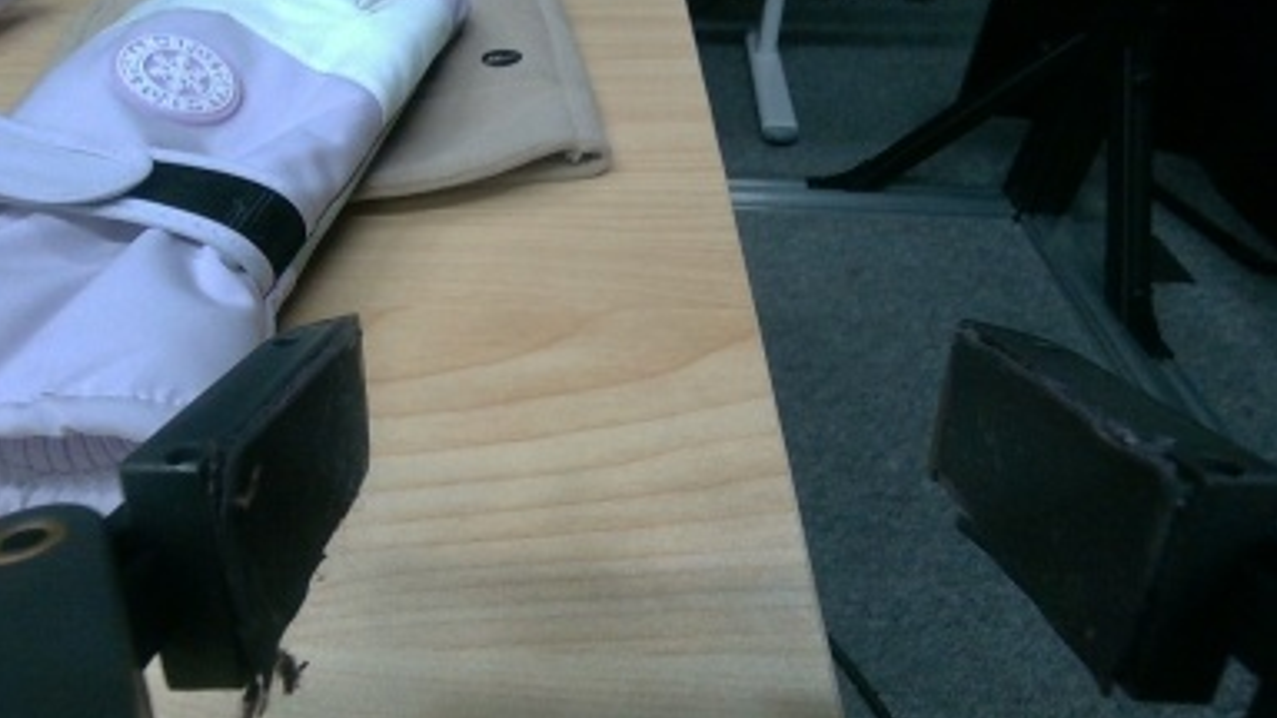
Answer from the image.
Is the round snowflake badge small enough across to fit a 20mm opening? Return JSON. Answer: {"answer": false}
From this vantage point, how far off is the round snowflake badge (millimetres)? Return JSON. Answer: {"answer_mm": 188}
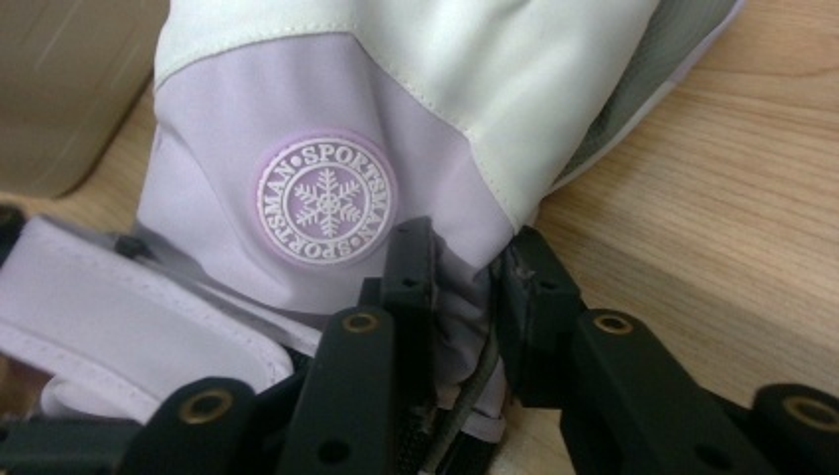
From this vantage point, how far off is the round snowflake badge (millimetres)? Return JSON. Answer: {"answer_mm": 84}
